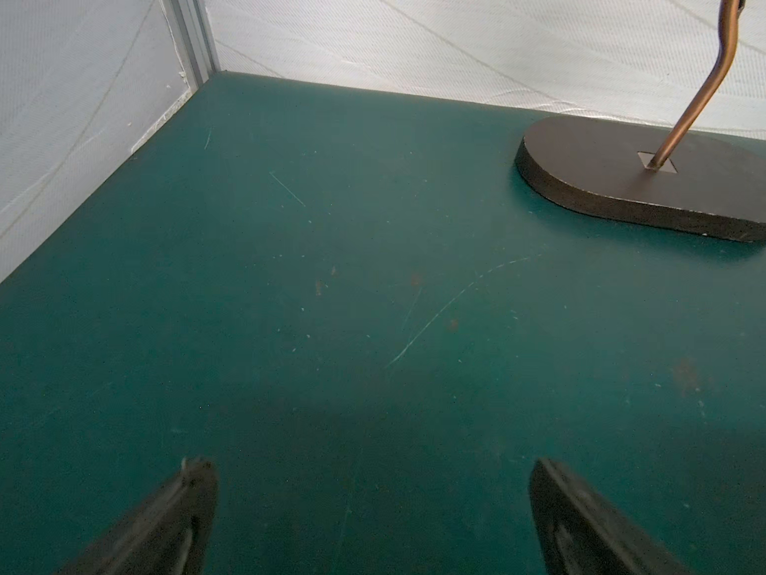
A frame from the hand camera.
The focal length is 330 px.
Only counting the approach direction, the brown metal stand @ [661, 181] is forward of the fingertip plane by 8.0 inches.
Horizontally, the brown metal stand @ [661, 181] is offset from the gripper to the right.
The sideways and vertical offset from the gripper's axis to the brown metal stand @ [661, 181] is 8.8 inches right and 1.6 inches up.
